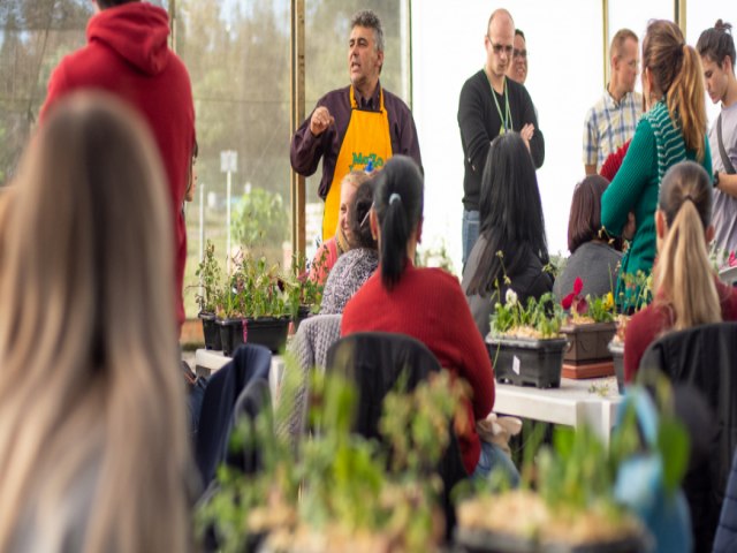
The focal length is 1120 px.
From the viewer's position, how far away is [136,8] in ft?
9.22

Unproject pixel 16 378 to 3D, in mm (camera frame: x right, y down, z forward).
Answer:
(-376, 109, 1192)

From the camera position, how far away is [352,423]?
255 cm

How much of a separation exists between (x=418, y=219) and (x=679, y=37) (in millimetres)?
1542

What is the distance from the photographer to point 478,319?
3.84 m

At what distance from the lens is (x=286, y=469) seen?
1295 millimetres

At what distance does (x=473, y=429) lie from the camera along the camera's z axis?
2855 mm

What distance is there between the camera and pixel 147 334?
3.94ft

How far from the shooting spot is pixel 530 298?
3.53 metres

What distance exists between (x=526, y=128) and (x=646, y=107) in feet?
6.57

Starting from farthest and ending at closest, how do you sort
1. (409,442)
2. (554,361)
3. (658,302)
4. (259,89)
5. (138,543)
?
1. (259,89)
2. (554,361)
3. (658,302)
4. (409,442)
5. (138,543)

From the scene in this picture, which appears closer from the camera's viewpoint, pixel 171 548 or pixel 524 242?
pixel 171 548

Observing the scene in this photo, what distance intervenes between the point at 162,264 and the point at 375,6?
6767 mm

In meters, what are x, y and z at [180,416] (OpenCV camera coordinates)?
(-0.20, 0.15, 1.20)

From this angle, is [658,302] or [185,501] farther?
[658,302]

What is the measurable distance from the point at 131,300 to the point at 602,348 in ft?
8.60

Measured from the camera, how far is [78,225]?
1181mm

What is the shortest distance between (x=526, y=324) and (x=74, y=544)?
2.56 m

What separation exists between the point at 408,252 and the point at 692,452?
5.66 feet

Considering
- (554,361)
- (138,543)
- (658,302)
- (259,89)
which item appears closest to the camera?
(138,543)

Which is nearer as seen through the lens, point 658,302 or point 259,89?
point 658,302

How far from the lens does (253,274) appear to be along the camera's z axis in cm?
462

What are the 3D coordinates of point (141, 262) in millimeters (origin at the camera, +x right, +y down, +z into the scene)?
(-245, -16, 1204)
